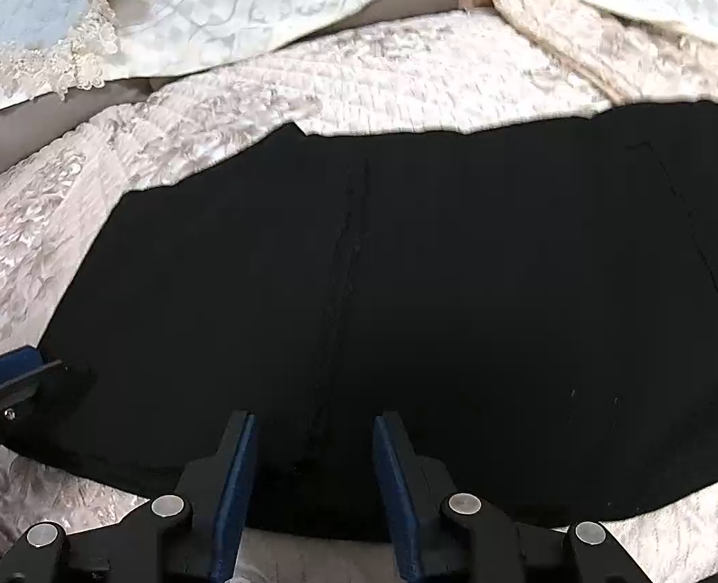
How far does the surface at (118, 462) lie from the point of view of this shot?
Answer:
151 mm.
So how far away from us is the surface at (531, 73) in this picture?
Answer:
290 mm.
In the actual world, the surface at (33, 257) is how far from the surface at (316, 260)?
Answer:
320 mm.
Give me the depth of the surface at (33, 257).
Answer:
321 mm.
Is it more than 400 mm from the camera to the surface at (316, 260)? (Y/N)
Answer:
N.
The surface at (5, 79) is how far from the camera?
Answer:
505 mm.
